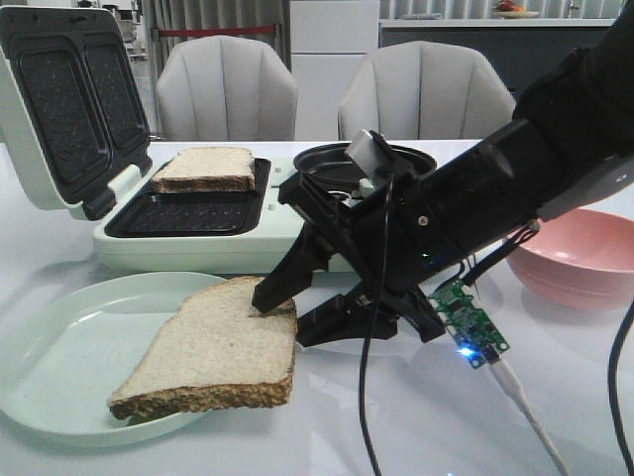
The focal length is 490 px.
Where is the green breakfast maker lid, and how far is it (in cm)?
(72, 105), 46.6 cm
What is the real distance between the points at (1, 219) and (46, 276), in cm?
20.2
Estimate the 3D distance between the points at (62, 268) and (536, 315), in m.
0.46
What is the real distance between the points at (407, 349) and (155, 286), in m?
0.23
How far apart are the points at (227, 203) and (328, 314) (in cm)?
21.3
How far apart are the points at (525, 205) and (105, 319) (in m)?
0.33
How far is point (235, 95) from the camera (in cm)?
180.5
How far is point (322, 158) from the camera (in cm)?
62.8
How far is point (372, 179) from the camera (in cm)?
36.8
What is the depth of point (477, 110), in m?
1.34
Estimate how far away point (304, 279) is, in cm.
32.9
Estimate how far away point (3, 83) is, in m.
0.37
